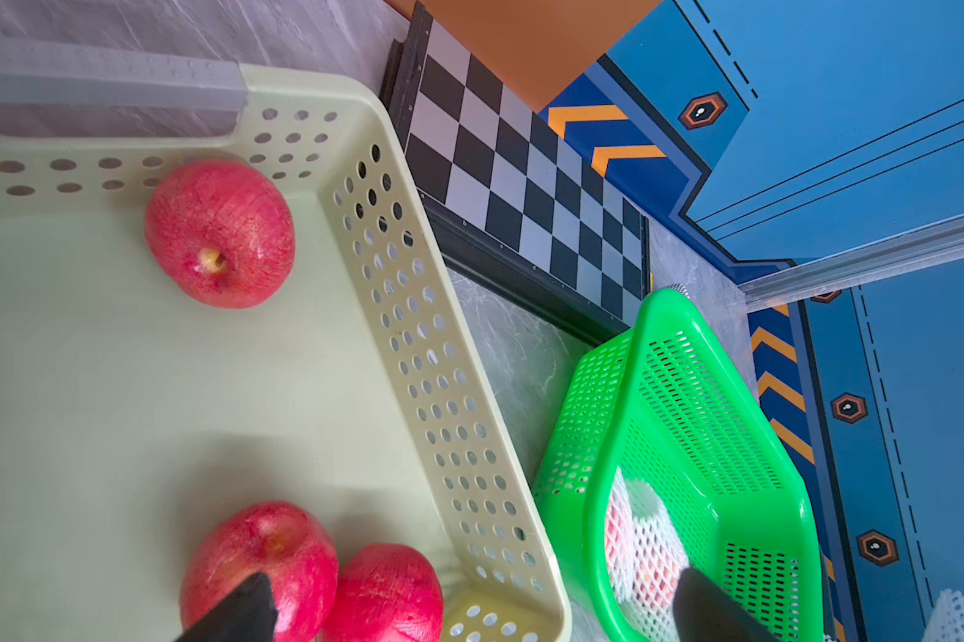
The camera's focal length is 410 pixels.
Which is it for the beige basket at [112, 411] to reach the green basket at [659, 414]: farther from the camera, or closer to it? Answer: Farther.
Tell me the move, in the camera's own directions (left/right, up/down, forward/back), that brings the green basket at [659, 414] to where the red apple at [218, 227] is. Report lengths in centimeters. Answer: Left by 30.7 cm, up by 10.7 cm and back by 27.3 cm.
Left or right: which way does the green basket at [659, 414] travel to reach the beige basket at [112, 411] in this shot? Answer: Left.
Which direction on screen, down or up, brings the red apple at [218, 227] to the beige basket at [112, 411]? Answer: Down.
